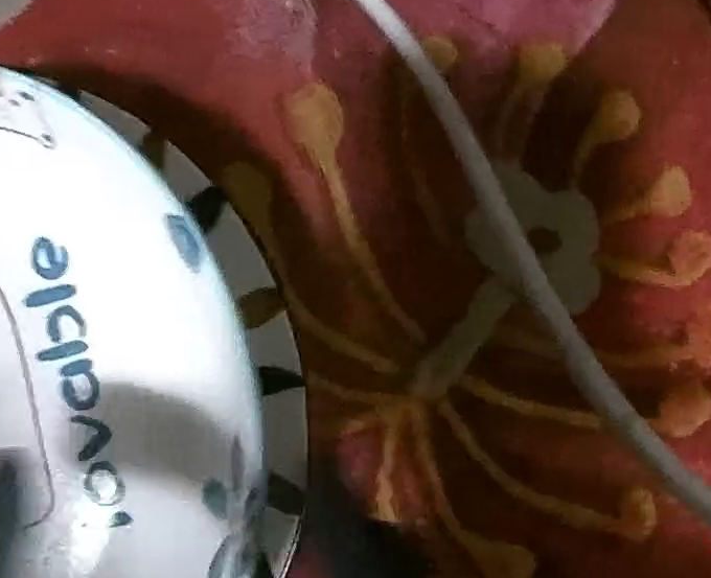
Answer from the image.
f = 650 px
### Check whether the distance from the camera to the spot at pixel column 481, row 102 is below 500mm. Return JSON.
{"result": true}

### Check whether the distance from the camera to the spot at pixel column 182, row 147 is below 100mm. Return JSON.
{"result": false}

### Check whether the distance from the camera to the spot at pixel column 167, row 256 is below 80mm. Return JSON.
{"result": false}

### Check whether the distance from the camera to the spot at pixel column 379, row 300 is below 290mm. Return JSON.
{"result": true}

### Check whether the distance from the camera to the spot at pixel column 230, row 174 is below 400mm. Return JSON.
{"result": true}

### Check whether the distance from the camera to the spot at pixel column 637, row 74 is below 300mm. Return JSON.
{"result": true}

